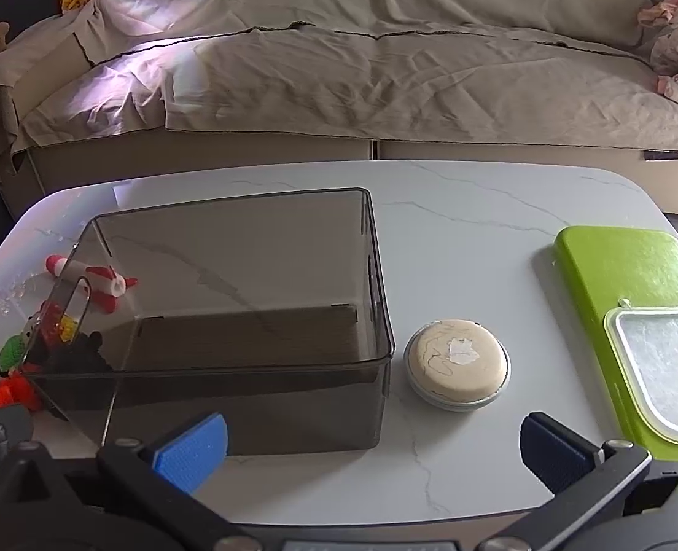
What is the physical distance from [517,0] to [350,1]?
0.598 metres

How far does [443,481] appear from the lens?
0.358m

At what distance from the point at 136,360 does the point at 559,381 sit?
45.9cm

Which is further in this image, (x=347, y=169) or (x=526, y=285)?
(x=347, y=169)

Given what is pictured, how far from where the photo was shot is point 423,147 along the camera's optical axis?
3.757ft

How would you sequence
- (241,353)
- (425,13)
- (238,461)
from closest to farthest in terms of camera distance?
(238,461), (241,353), (425,13)

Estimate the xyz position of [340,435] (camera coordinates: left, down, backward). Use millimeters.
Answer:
(0, 130, -359)

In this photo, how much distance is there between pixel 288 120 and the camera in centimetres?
110.0

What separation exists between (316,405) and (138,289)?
0.945 feet

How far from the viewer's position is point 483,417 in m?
0.402

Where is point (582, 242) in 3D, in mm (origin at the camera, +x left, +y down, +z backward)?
(-321, -48, -545)

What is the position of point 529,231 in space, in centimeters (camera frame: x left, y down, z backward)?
(-26.7, -6.5, -60.7)

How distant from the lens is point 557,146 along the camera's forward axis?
109.9 cm

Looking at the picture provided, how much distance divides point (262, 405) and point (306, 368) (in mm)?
60

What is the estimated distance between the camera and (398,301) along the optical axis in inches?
20.53

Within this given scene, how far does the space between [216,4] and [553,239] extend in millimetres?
1447

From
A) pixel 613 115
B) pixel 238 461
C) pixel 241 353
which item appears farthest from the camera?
pixel 613 115

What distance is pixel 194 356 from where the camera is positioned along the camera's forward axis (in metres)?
0.475

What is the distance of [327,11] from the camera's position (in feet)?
4.692

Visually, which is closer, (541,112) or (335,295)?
(335,295)

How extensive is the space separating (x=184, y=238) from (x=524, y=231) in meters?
0.450

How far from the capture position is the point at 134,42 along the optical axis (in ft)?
4.820
